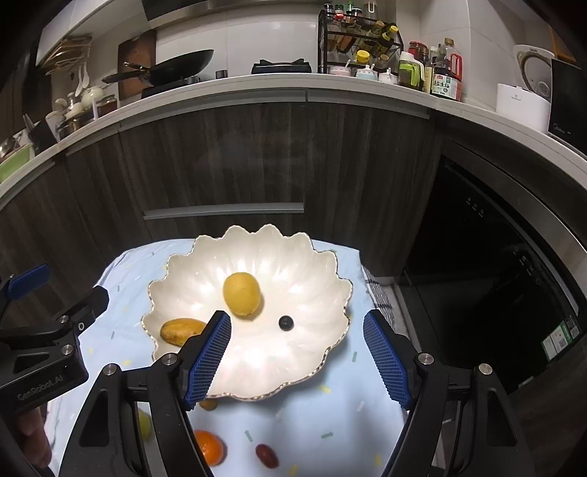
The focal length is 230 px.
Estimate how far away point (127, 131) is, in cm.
47.6
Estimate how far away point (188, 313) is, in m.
0.312
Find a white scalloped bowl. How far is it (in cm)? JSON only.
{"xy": [266, 358], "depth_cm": 27.1}
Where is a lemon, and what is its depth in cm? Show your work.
Position in the image: (241, 290)
Opposite edges: (236, 272), (247, 315)
Size in pixels = √((247 − 236)² + (315 − 272)²) = 44 px
Real size ≈ 6.3 cm
Depth = focal length × real size ÷ size in pixels = 230 × 6.3 ÷ 44 = 32.9 cm
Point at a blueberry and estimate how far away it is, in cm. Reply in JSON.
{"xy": [286, 323], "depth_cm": 30.1}
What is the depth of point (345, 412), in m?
0.216
